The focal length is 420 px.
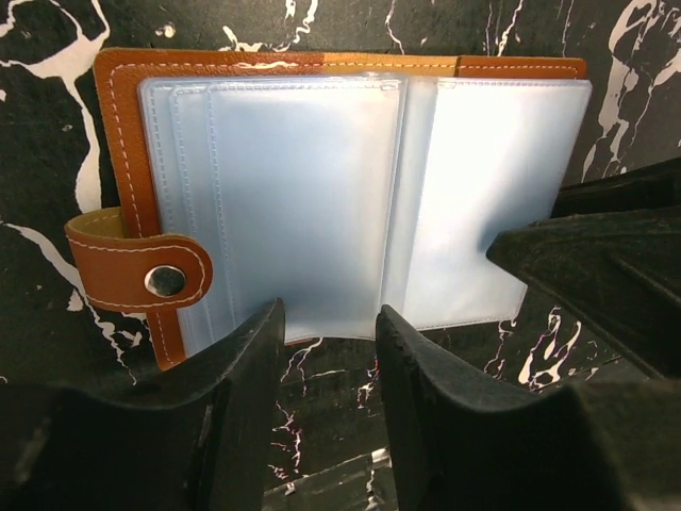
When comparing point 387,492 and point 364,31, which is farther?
point 387,492

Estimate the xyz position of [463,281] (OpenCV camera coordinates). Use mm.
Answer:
(52, 9, 165)

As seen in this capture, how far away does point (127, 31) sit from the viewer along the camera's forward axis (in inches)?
3.89

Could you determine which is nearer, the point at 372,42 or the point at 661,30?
the point at 372,42

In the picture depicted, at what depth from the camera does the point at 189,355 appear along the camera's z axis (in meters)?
0.145

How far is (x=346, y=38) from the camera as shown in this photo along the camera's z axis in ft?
0.388

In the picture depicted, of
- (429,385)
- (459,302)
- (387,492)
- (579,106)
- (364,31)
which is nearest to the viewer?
(429,385)

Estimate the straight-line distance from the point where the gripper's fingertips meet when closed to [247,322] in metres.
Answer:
0.037

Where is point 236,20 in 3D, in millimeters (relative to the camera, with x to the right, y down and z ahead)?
(-25, -61, 106)

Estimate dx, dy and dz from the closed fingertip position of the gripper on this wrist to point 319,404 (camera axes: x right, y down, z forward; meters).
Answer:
(-0.004, 0.048, 0.044)

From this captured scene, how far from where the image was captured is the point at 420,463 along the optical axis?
0.070 meters

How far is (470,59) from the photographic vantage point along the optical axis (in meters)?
0.131

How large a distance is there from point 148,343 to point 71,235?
0.058 meters

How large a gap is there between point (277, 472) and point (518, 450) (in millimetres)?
193

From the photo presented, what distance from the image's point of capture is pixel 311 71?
0.115 metres

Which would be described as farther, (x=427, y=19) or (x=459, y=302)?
(x=459, y=302)

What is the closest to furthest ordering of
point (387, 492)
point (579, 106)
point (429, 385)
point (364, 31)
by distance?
point (429, 385) → point (364, 31) → point (579, 106) → point (387, 492)

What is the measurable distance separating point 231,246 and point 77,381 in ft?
0.239

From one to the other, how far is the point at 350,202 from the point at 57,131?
0.081 m

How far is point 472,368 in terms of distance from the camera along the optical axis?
88 millimetres

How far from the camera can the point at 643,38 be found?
0.158 m

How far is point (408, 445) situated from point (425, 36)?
114mm

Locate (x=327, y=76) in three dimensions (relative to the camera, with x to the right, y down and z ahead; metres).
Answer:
(-0.002, -0.050, 0.115)

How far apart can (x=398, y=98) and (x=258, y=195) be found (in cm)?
4.9

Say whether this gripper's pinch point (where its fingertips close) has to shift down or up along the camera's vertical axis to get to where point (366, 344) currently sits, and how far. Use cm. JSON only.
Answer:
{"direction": "down", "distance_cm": 1.9}

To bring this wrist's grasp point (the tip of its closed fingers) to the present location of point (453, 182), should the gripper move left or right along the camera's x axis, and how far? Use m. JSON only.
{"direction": "right", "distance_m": 0.042}

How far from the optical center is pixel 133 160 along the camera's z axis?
10.9cm
